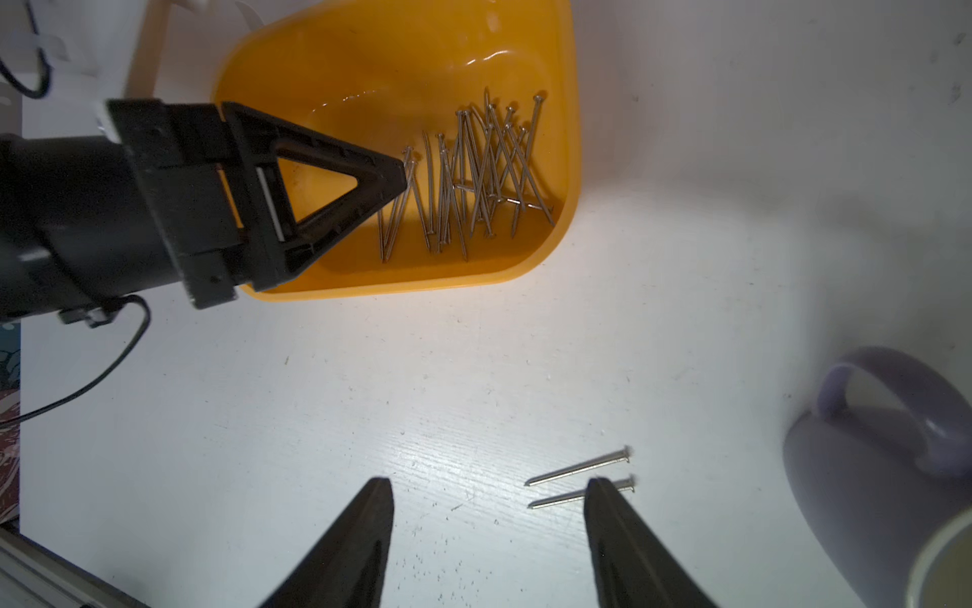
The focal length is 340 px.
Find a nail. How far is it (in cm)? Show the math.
Pixel: (622, 454)
Opposite edges: (531, 486), (629, 453)
Apparent size = √((629 - 531)² + (486 - 453)²) = 103 px
Real size ≈ 7.0 cm
Depth = focal length · real size / apparent size = 340 · 7.0 / 103 = 23.1 cm
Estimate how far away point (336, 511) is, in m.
0.293
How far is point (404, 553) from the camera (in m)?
0.274
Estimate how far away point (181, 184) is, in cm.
11.6
